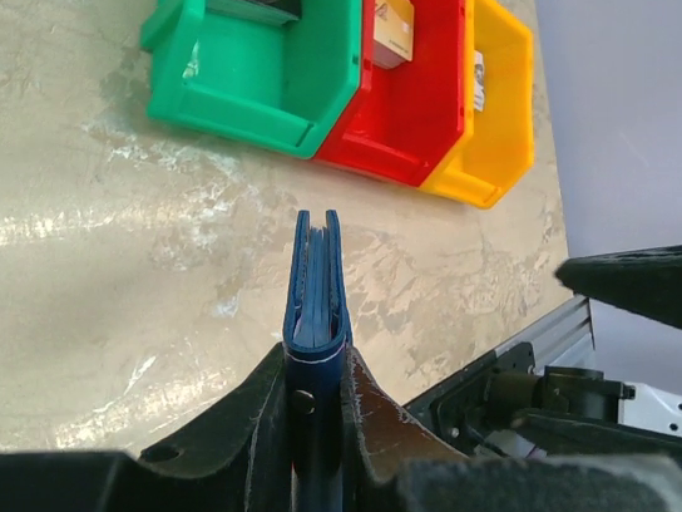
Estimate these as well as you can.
Can you tell me which is farther away, the point at (291, 142) or the point at (167, 111)?
the point at (291, 142)

I need to know which of the point at (216, 111) and the point at (667, 175) is farther from the camera.
the point at (667, 175)

what is distance of the point at (98, 344) to the camera
about 11.2 inches

What distance separates the point at (518, 451) from the camera?
about 21.6 inches

Would the point at (220, 133) be more than 20 inches from the camera in this shot? Reply YES or NO.
NO

